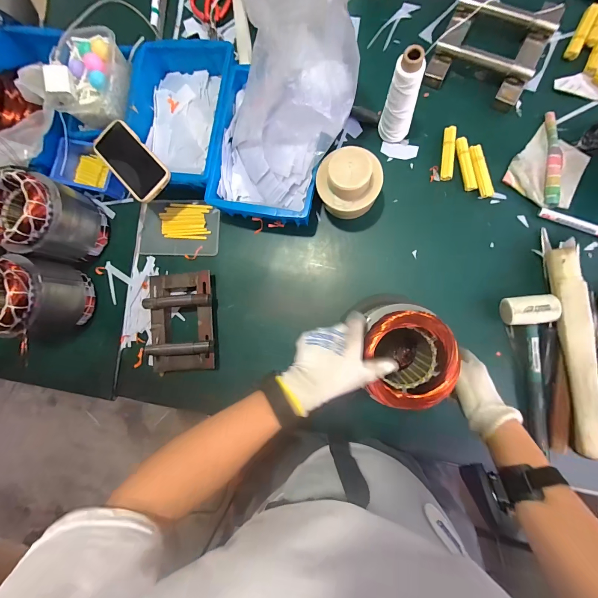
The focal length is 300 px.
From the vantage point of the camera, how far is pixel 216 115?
554 millimetres

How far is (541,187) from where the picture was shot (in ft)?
1.75

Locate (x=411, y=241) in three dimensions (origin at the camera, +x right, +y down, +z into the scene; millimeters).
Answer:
(223, -115, 586)

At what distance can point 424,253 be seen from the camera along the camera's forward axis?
582 mm

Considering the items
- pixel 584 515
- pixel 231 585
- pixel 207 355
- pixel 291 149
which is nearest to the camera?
pixel 231 585

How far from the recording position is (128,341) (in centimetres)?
65.4

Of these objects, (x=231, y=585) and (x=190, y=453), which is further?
(x=190, y=453)

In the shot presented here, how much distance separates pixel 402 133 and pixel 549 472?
58.2 centimetres

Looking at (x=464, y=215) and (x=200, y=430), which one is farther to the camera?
(x=464, y=215)

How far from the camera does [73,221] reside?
1.863 ft

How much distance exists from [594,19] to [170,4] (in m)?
0.86

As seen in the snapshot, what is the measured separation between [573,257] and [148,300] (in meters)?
0.77

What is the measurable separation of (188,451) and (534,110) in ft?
2.64

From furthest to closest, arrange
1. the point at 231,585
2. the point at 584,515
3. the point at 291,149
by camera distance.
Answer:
1. the point at 291,149
2. the point at 584,515
3. the point at 231,585

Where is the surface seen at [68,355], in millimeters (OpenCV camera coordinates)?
(-517, 127, 665)

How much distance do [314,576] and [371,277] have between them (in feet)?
1.59

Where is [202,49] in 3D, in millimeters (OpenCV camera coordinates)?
(-199, -514, 611)

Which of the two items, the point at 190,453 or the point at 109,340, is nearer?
the point at 190,453

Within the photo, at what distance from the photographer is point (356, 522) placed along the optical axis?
25.8 cm

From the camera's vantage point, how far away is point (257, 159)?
56.1cm

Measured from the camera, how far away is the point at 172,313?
2.102ft

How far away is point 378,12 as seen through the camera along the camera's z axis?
613 millimetres

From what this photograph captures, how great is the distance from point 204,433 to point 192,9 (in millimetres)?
893
